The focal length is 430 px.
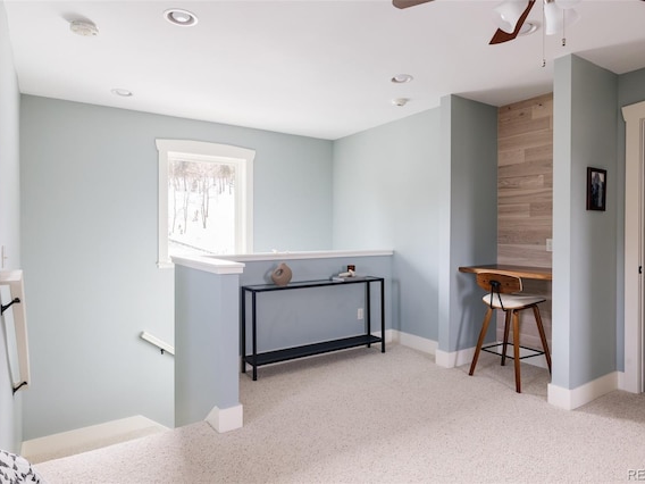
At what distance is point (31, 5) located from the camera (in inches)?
91.6

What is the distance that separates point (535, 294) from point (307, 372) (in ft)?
7.01

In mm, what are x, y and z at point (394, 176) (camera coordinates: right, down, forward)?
(782, -706, 4655)

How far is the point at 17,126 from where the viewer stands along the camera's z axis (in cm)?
351

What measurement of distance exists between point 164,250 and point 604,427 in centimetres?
398

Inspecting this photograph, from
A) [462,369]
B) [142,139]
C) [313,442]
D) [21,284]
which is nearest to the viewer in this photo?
[21,284]

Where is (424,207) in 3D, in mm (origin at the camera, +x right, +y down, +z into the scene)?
(1017, -346, 4291)

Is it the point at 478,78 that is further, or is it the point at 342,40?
the point at 478,78

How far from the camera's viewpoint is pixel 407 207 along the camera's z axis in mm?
4488

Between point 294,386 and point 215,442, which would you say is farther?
point 294,386

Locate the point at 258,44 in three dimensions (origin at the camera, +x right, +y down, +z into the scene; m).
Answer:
(-0.40, -1.25, 2.76)

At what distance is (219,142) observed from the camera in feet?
16.0

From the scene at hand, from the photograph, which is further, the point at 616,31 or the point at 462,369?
the point at 462,369

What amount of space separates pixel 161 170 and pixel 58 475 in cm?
300

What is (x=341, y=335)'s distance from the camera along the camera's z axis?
4320mm

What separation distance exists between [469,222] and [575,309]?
1238mm

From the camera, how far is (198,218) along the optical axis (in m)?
4.84

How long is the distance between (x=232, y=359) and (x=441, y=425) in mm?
1350

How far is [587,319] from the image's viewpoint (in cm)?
298

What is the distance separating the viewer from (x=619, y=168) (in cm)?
315

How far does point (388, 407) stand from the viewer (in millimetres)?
2953

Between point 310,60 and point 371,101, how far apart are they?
43.3 inches

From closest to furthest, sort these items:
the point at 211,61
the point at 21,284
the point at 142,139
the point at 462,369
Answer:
the point at 21,284 < the point at 211,61 < the point at 462,369 < the point at 142,139
